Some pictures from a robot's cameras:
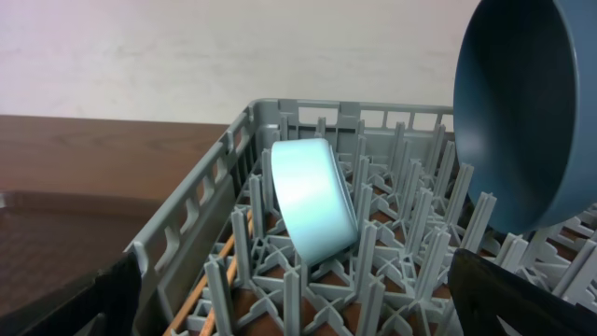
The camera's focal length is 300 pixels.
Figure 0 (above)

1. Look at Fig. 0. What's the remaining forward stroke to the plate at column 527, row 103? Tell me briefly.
20.7 cm from the fingertips.
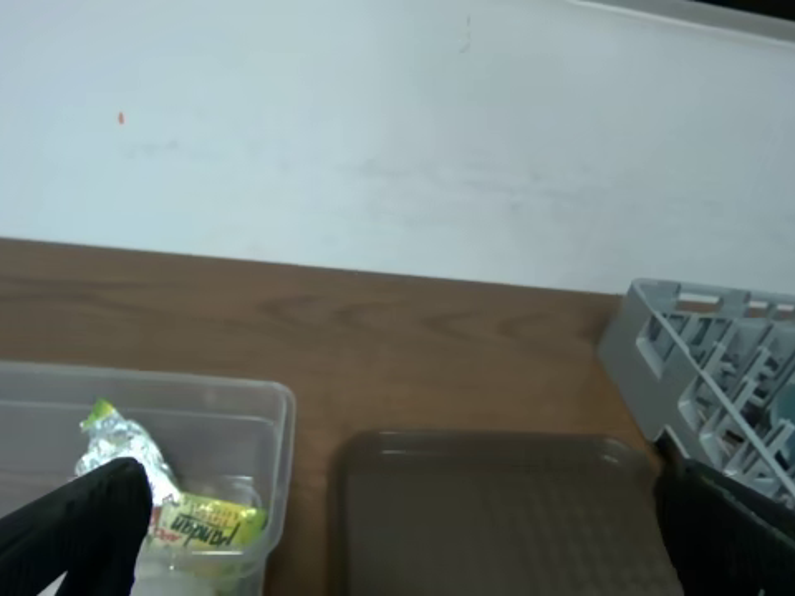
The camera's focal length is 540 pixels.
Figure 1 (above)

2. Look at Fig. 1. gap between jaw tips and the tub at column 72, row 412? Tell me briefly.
Distance is 37.2 cm.
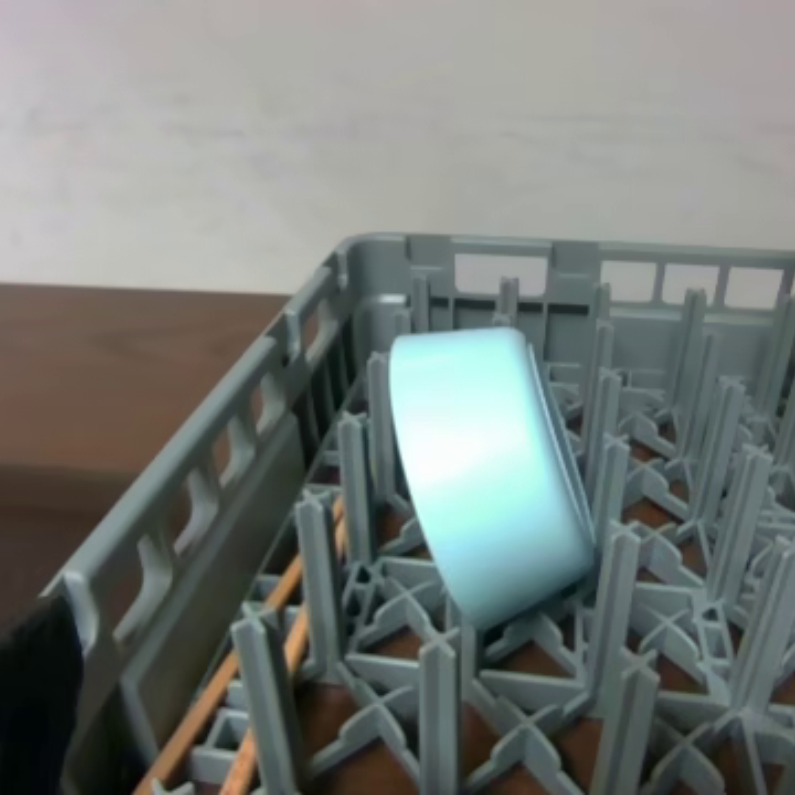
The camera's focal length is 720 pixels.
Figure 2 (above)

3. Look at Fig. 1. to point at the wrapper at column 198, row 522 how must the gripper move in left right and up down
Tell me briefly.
Slide 14.1 cm to the left and 22.0 cm down.
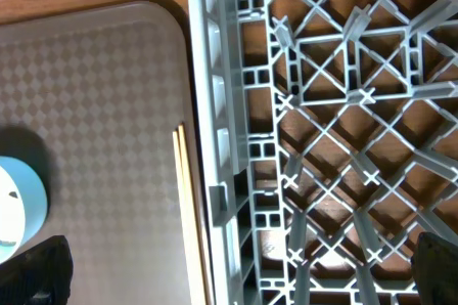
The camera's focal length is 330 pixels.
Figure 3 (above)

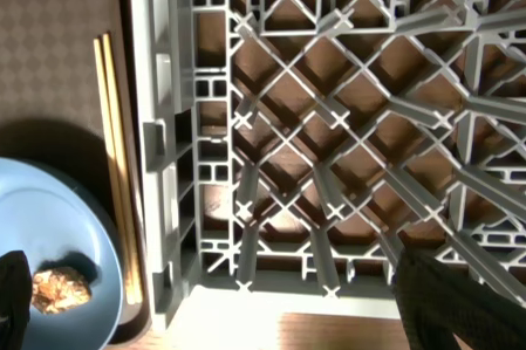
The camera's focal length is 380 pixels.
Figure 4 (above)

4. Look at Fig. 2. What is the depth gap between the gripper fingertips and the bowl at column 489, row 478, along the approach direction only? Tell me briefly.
Around 12.7 cm forward.
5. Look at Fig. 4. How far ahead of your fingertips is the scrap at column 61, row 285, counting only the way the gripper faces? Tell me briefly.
Approximately 18.0 cm.
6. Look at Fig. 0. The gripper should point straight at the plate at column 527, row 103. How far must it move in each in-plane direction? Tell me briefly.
Roughly 21.3 cm to the right and 0.9 cm up.
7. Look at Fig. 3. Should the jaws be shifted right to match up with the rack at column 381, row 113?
Yep.
